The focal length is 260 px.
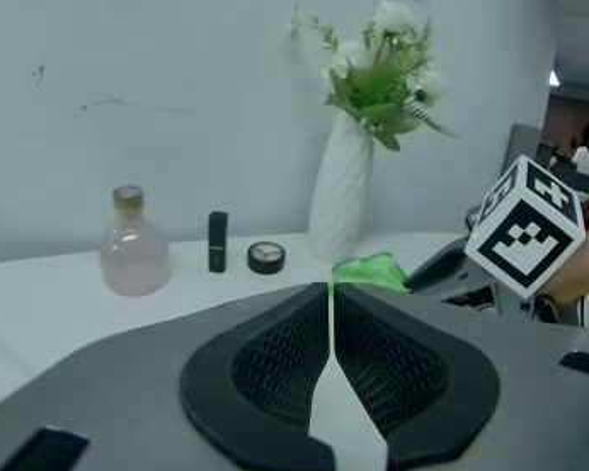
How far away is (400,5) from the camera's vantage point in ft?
0.544

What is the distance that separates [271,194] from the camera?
1.331 ft

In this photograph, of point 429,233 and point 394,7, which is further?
point 429,233

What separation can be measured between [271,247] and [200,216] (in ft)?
0.366

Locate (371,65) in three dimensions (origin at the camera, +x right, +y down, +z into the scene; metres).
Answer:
(0.082, -0.180, 0.227)

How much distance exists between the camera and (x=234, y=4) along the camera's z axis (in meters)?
0.233

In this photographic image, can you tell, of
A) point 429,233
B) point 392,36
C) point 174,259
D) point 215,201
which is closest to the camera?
point 392,36

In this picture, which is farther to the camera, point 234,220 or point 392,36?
point 234,220

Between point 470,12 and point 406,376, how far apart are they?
0.837 meters

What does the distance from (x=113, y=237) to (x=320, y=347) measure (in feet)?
0.794

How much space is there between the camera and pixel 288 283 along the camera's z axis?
1.063ft

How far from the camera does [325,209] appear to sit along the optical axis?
1.071 ft

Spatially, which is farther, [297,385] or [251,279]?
[251,279]

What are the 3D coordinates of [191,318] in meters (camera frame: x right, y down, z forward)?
(-0.035, 0.030, 0.090)

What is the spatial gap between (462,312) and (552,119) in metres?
6.192

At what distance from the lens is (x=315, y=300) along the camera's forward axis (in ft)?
0.345

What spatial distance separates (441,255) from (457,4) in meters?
0.634

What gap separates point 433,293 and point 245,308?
208 mm

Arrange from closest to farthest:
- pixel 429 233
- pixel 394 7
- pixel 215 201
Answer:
1. pixel 394 7
2. pixel 215 201
3. pixel 429 233

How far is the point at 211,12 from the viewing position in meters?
0.230

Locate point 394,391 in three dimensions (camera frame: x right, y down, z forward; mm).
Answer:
(31, 55, 82)

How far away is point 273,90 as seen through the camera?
32.1 cm

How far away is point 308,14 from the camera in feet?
0.912
